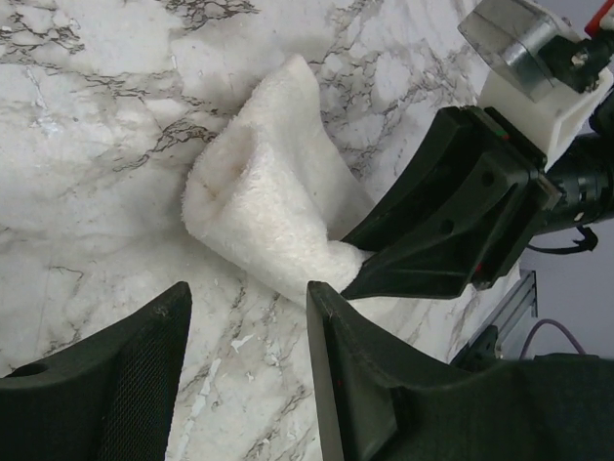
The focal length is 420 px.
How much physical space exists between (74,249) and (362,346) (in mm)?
151

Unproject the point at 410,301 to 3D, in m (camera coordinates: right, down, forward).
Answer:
(0.104, 0.072, 0.441)

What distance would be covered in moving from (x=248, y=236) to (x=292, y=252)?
0.025m

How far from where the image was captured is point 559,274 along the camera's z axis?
765 mm

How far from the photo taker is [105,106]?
0.192 meters

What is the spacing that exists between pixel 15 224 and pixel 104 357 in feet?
0.400

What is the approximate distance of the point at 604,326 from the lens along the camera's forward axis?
2.445 feet

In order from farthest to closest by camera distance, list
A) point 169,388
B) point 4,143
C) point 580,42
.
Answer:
point 580,42
point 4,143
point 169,388

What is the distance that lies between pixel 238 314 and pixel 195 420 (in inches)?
2.57

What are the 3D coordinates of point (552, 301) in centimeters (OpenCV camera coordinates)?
(43.4, 12.7, 78.9)

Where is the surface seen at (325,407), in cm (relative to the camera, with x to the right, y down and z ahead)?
(0.5, 4.5, 10.7)

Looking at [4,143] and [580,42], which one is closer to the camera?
[4,143]

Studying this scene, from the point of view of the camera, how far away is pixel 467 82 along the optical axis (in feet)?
1.787

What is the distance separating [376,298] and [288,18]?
0.202m

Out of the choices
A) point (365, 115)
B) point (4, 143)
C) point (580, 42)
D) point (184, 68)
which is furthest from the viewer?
point (365, 115)

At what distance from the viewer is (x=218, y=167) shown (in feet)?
0.686

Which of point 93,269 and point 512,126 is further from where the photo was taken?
point 512,126

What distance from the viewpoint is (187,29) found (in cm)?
22.7

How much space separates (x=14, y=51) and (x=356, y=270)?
19.7 cm

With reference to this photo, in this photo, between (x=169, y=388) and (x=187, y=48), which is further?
(x=187, y=48)

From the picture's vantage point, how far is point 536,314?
0.815m

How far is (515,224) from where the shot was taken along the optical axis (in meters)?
0.240

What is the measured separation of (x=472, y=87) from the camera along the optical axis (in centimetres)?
56.1
